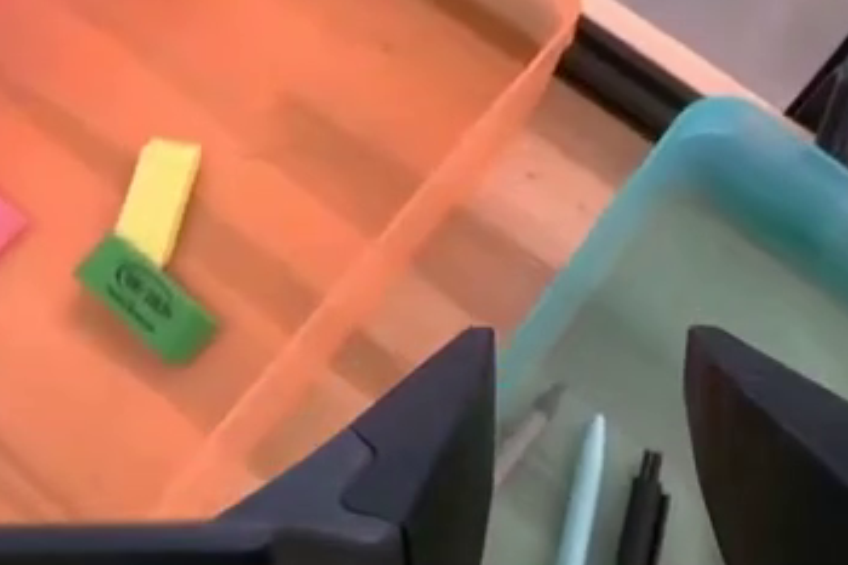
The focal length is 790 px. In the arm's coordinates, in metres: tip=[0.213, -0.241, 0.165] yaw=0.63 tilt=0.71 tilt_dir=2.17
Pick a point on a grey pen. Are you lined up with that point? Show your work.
Grey pen: at (524, 432)
Going straight down, the gripper lands at: (542, 452)
Error right in the image ≈ -0.006 m
Error up in the image ≈ 0.007 m
Image right, in the arm's axes = (cos(yaw), sin(yaw)) = (cos(0.63), sin(0.63)) = (0.808, 0.589)
Image up, in the arm's axes = (-sin(yaw), cos(yaw)) = (-0.589, 0.808)
Move = error right × image right + error up × image up = -0.006 × (0.808, 0.589) + 0.007 × (-0.589, 0.808) = (-0.009, 0.002) m
Goal = tip + move = (0.213, -0.241) + (-0.009, 0.002) = (0.204, -0.239) m
Length of the move = √((-0.009)² + 0.002²) = 0.009 m
Lined up (within 0.02 m)? 0.009 < 0.02, so yes
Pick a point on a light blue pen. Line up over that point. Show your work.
Light blue pen: at (589, 469)
Going straight down, the gripper lands at: (542, 452)
Error right in the image ≈ 0.017 m
Error up in the image ≈ -0.006 m
Image right, in the arm's axes = (cos(yaw), sin(yaw)) = (cos(0.63), sin(0.63)) = (0.808, 0.589)
Image up, in the arm's axes = (-sin(yaw), cos(yaw)) = (-0.589, 0.808)
Move = error right × image right + error up × image up = 0.017 × (0.808, 0.589) + (-0.006) × (-0.589, 0.808) = (0.017, 0.005) m
Goal = tip + move = (0.213, -0.241) + (0.017, 0.005) = (0.230, -0.236) m
Length of the move = √(0.017² + 0.005²) = 0.018 m
Already lined up (within 0.02 m)? 0.018 < 0.02, so yes
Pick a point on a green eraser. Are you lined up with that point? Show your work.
Green eraser: at (119, 275)
Going straight down, the gripper lands at: (542, 452)
Error right in the image ≈ -0.147 m
Error up in the image ≈ 0.055 m
Image right, in the arm's axes = (cos(yaw), sin(yaw)) = (cos(0.63), sin(0.63)) = (0.808, 0.589)
Image up, in the arm's axes = (-sin(yaw), cos(yaw)) = (-0.589, 0.808)
Move = error right × image right + error up × image up = -0.147 × (0.808, 0.589) + 0.055 × (-0.589, 0.808) = (-0.151, -0.042) m
Goal = tip + move = (0.213, -0.241) + (-0.151, -0.042) = (0.062, -0.283) m
Length of the move = √((-0.151)² + (-0.042)²) = 0.157 m
Lined up (within 0.02 m)? 0.157 ≥ 0.02, so no
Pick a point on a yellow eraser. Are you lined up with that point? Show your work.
Yellow eraser: at (149, 226)
Going straight down, the gripper lands at: (542, 452)
Error right in the image ≈ -0.142 m
Error up in the image ≈ 0.075 m
Image right, in the arm's axes = (cos(yaw), sin(yaw)) = (cos(0.63), sin(0.63)) = (0.808, 0.589)
Image up, in the arm's axes = (-sin(yaw), cos(yaw)) = (-0.589, 0.808)
Move = error right × image right + error up × image up = -0.142 × (0.808, 0.589) + 0.075 × (-0.589, 0.808) = (-0.159, -0.023) m
Goal = tip + move = (0.213, -0.241) + (-0.159, -0.023) = (0.054, -0.264) m
Length of the move = √((-0.159)² + (-0.023)²) = 0.161 m
Lined up (within 0.02 m)? 0.161 ≥ 0.02, so no
